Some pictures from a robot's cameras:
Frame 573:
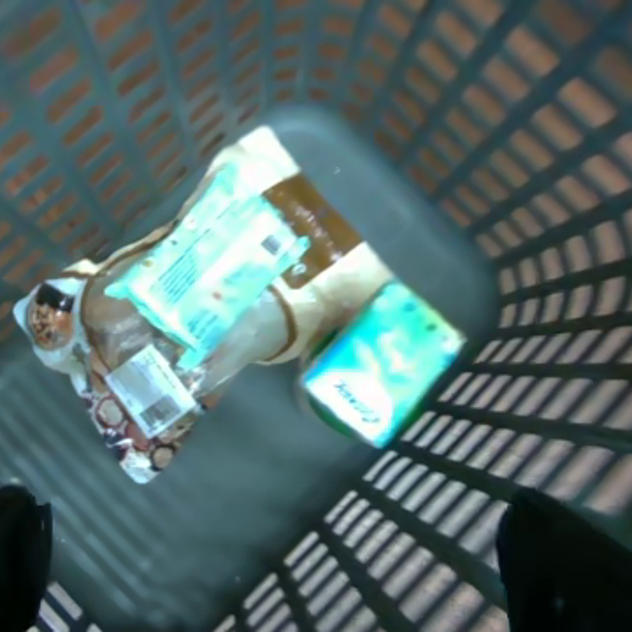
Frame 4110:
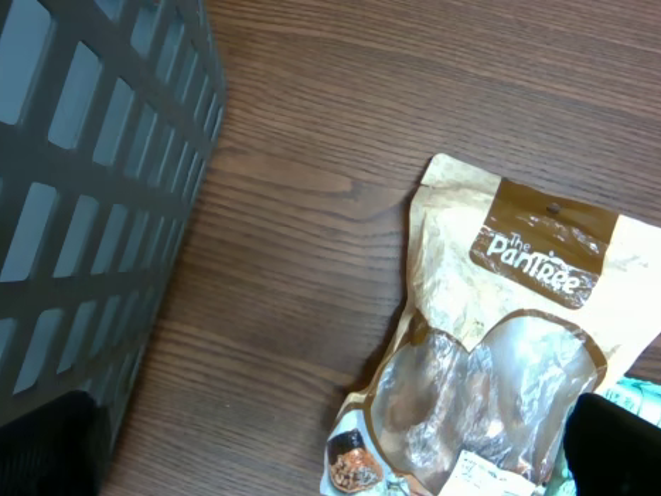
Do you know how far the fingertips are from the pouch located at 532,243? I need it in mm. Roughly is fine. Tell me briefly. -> My estimate: 226 mm.
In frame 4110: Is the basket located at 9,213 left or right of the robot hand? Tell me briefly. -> Left, as far as I can tell.
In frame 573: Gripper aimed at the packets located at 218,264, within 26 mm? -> No
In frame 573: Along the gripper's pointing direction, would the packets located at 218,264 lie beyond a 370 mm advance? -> No
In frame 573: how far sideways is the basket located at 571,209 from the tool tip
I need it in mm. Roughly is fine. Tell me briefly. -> Roughly 173 mm right for the basket located at 571,209.
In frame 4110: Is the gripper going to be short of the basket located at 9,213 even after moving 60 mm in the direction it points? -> No
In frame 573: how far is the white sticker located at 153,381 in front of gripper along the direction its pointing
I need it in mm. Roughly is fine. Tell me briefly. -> Around 237 mm to go.
